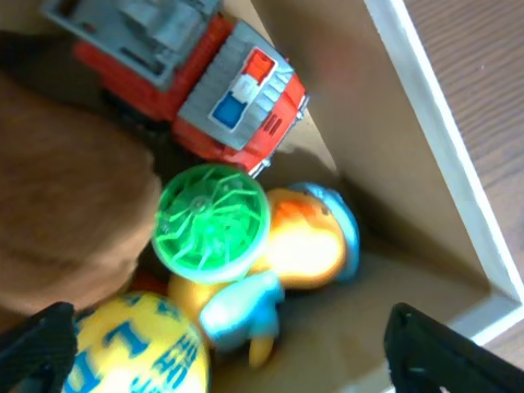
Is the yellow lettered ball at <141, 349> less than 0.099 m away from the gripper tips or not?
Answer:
yes
